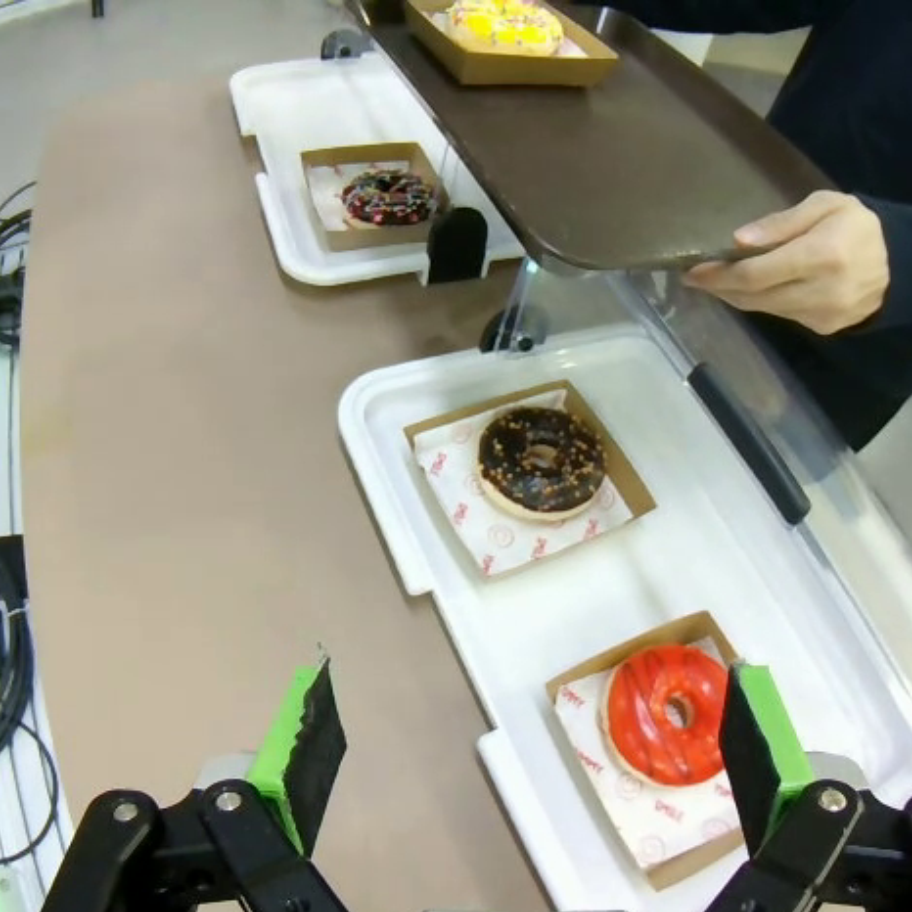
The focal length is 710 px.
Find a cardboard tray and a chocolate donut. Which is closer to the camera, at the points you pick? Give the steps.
Cardboard tray: pixel (468, 67), depth ≈ 42.9 cm
Chocolate donut: pixel (543, 460), depth ≈ 50.5 cm
Comparison: 42.9 < 50.5
Answer: cardboard tray
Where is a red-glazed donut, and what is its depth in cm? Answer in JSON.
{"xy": [660, 680], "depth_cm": 42.4}
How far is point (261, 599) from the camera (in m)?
0.44
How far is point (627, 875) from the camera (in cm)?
38.3
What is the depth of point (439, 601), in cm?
44.3
